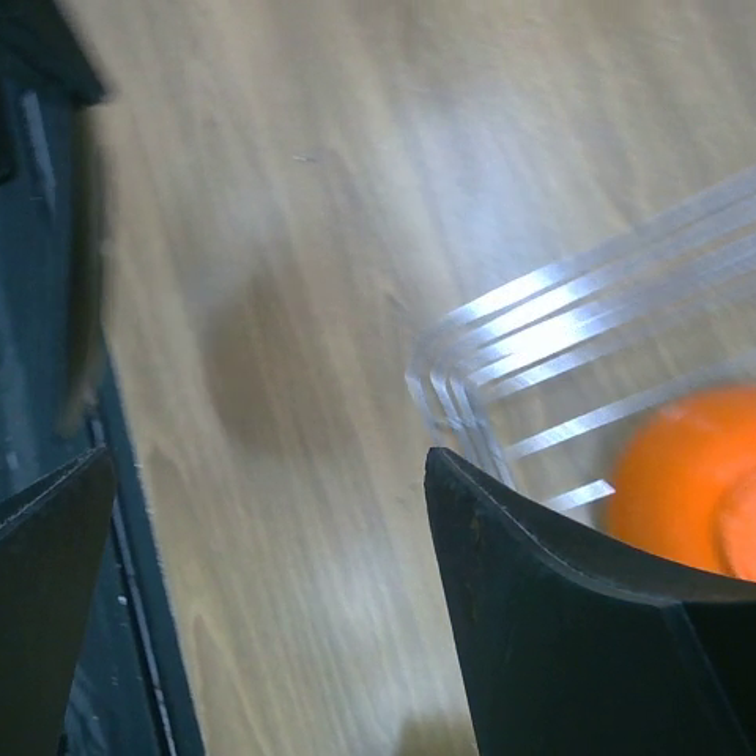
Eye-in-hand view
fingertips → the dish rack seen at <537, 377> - 222 millimetres
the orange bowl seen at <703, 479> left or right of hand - Right
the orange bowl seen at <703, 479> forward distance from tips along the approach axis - 40 millimetres
